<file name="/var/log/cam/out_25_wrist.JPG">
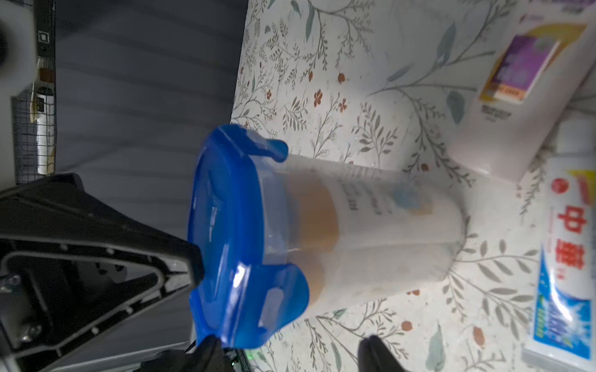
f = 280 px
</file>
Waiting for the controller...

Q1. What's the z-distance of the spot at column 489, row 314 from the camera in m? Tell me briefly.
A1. Around 0.162 m.

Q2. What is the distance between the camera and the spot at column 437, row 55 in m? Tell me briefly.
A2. It's about 0.197 m away.

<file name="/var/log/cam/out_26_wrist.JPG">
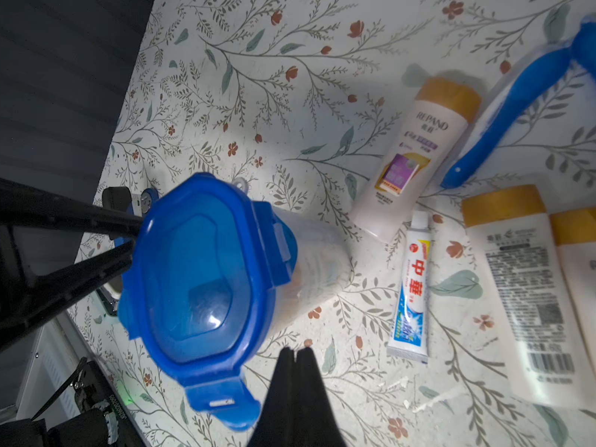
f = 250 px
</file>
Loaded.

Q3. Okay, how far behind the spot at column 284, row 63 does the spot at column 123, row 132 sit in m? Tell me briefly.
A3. By about 0.150 m.

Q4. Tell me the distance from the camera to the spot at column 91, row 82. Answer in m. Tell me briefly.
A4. 0.444 m from the camera.

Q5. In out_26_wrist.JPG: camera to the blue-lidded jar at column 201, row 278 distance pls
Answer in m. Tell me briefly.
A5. Looks like 0.107 m.

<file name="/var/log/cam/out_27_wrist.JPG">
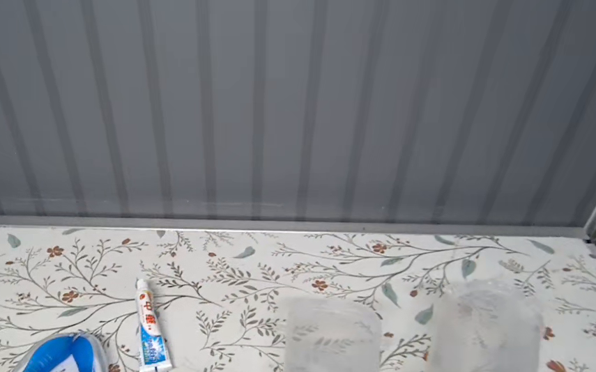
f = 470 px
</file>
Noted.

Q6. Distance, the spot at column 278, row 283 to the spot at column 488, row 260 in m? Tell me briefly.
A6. Around 0.251 m.

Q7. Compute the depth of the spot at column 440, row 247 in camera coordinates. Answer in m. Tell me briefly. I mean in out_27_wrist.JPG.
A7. Estimated at 0.581 m.

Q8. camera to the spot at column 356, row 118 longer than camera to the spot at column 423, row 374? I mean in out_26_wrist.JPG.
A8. Yes

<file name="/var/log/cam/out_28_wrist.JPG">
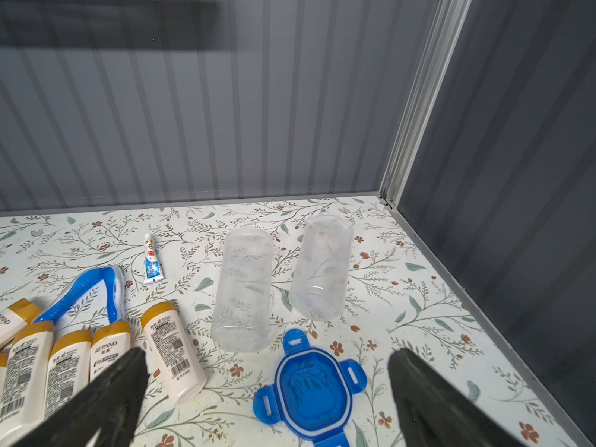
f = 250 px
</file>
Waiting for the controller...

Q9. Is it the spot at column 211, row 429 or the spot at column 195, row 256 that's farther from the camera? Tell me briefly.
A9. The farther one is the spot at column 195, row 256.

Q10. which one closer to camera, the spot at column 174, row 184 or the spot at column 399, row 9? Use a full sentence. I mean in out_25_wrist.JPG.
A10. The spot at column 399, row 9 is closer to the camera.

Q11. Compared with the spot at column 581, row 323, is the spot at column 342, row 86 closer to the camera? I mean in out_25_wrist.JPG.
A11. No

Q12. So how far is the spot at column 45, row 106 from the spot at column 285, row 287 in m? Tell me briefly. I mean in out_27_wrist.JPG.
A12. About 0.323 m.

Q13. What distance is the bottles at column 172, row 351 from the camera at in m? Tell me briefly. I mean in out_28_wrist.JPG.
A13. That's 0.282 m.

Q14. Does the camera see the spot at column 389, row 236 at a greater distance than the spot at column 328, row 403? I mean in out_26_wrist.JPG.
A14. Yes

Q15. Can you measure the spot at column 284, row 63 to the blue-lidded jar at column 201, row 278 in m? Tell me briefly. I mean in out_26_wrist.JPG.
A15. ~0.257 m

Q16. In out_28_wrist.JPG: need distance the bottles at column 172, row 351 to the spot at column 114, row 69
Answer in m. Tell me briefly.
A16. I get 0.435 m.

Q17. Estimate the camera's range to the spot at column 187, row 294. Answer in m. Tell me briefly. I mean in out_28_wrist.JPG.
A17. 0.373 m.

